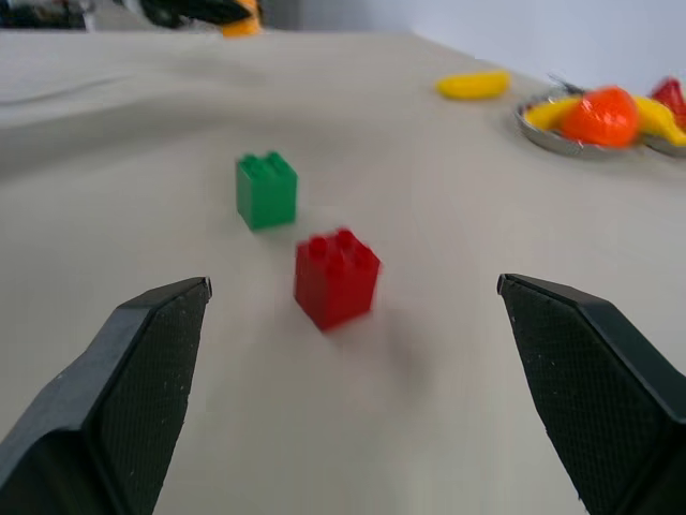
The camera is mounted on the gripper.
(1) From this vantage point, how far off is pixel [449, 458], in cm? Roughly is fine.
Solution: 17
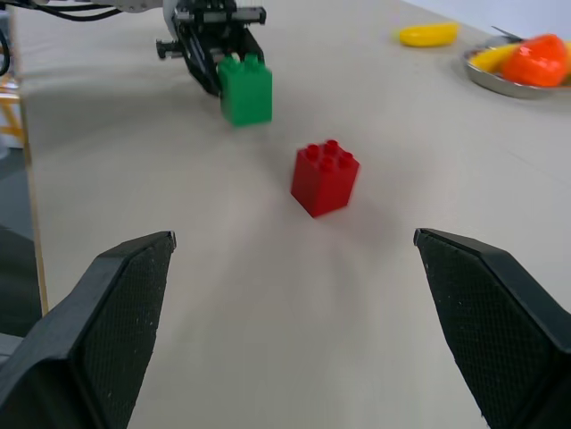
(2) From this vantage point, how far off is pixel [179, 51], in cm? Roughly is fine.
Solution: 31
